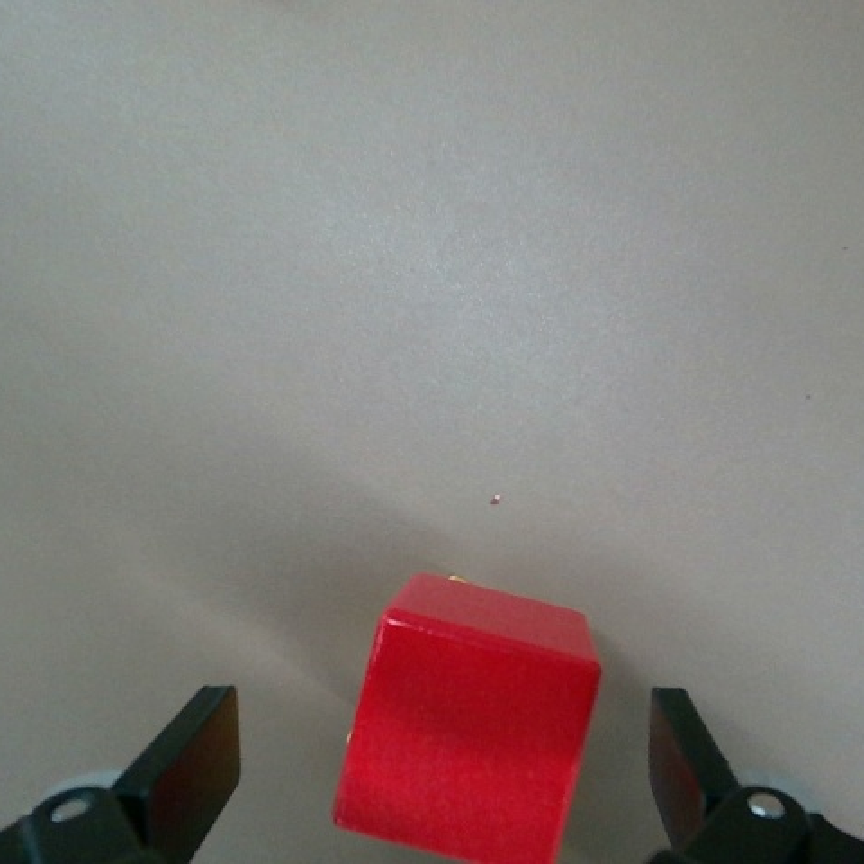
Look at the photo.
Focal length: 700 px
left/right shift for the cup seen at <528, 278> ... can't see any cup
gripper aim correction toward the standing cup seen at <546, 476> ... not in frame
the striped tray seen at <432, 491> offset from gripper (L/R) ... striped tray not visible
